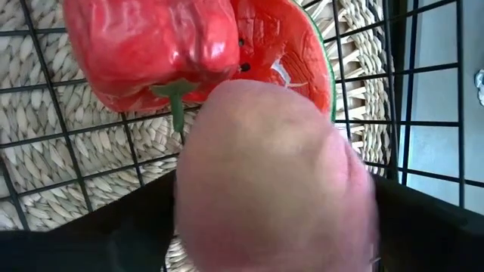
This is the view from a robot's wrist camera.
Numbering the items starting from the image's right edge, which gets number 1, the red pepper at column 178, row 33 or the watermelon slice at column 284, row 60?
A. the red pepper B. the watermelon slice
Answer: B
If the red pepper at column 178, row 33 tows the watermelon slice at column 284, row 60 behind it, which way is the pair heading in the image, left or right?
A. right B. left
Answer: B
